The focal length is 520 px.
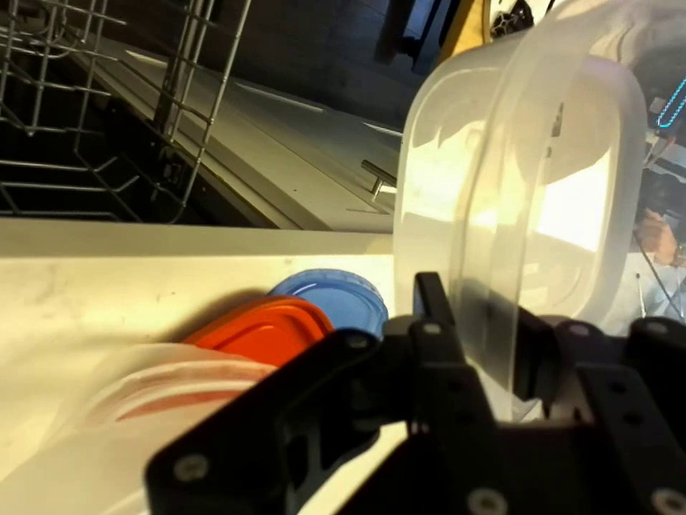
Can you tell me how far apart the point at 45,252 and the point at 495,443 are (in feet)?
0.79

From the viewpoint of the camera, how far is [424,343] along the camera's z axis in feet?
0.40

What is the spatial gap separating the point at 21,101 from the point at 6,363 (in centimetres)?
40.9

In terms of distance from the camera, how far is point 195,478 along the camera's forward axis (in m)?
0.08

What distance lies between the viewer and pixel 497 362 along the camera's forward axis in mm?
134

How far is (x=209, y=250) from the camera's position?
1.055ft

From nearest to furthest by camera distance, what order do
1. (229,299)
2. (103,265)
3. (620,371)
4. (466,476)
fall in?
(466,476), (620,371), (103,265), (229,299)

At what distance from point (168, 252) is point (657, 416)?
0.26 m

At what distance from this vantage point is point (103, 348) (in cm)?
29.8

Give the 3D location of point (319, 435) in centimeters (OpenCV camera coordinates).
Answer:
(-0.5, 3.7, 11.0)

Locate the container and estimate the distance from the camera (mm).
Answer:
[505,179], 131 mm

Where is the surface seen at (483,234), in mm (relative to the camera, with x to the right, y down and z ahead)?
(37, -6, 137)

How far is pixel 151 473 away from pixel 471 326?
9.2 cm

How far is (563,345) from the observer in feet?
0.39

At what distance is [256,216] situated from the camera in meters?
0.51

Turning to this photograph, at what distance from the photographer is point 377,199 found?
702 mm

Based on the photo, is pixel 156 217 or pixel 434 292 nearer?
pixel 434 292

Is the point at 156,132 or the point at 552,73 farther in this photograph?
the point at 156,132
